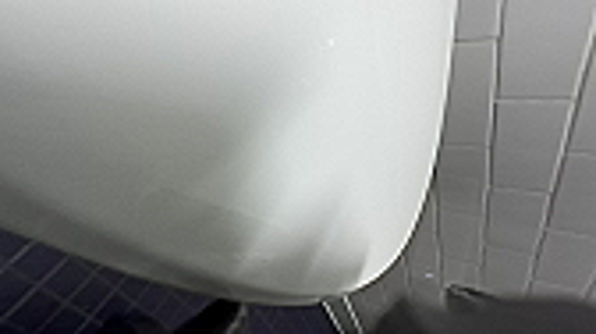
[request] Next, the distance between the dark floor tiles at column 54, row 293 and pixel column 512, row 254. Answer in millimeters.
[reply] 750 millimeters
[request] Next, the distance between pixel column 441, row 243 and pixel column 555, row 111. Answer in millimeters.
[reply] 349 millimeters
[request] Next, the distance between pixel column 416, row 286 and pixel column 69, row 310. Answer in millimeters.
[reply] 750 millimeters
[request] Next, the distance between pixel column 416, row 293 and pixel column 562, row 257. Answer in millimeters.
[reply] 394 millimeters
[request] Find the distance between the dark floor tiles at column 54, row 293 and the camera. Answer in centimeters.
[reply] 46.2 centimeters
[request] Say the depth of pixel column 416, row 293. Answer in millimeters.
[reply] 849 millimeters
